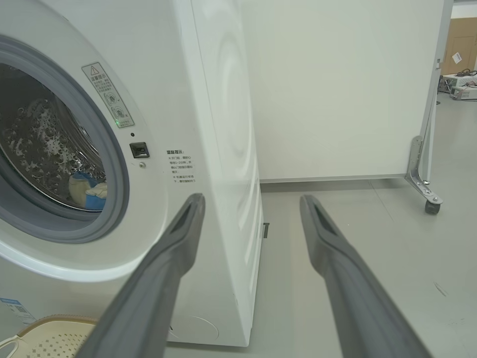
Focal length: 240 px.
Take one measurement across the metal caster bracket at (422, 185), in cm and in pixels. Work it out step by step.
True span ~ 26.0 cm
Opposite edges: (410, 148), (431, 213)
Span in pixels = sqrt((431 - 410)**2 + (213 - 148)**2) = 68 px
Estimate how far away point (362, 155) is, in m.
0.96
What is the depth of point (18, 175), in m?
0.46
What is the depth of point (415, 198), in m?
0.95
